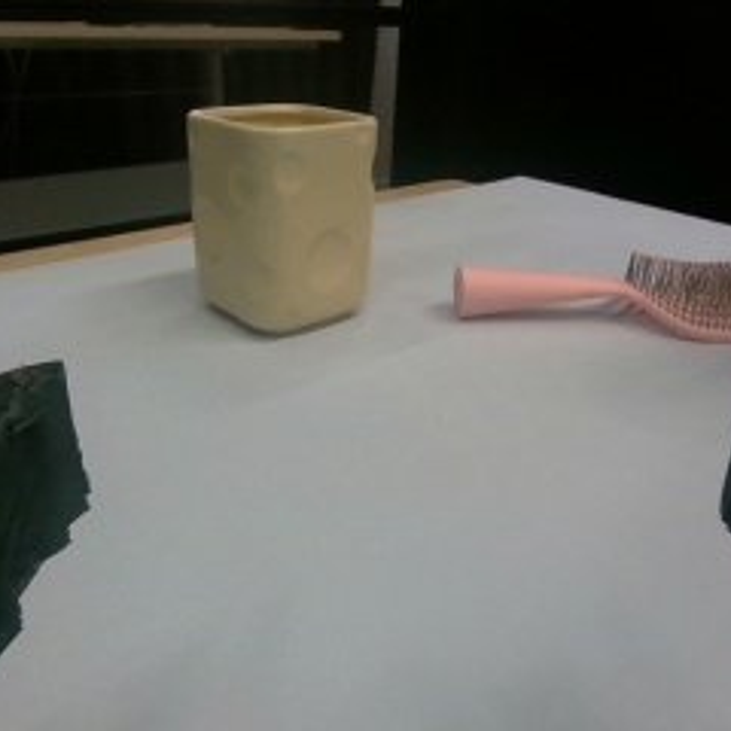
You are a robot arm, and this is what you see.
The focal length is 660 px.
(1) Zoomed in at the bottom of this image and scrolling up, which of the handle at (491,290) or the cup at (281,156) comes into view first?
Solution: The handle.
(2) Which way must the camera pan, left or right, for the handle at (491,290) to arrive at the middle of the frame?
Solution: Right.
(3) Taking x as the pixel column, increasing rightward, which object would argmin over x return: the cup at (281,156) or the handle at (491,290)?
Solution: The cup.
